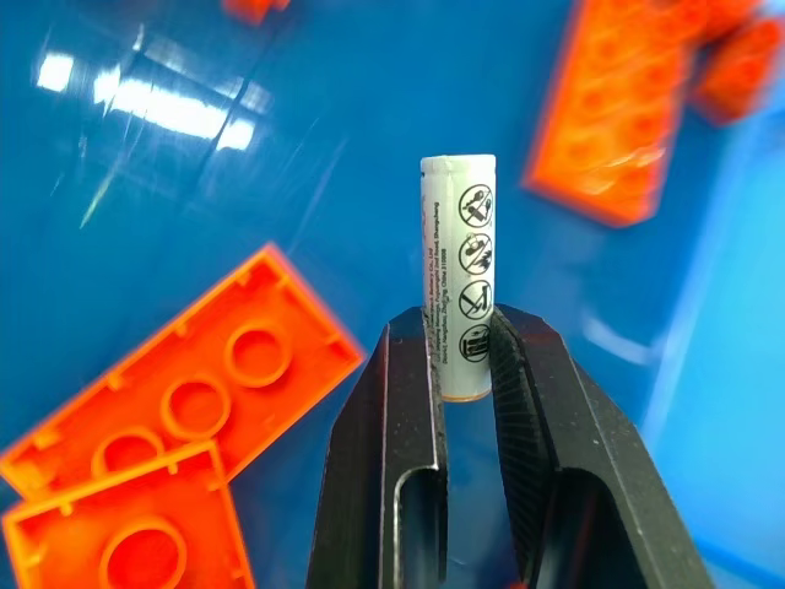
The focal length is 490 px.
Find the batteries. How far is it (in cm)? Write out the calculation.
Position in the image: (458, 281)
Opposite edges: (458, 155), (458, 401)
Span in the image = 401 - 155 = 246 px
Real span ≈ 4.8 cm
Depth = focal length × real span / span in the image = 490 × 4.8 / 246 = 9.6 cm
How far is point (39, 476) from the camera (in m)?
0.096
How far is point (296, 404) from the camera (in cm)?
10.4
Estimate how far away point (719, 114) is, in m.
0.146
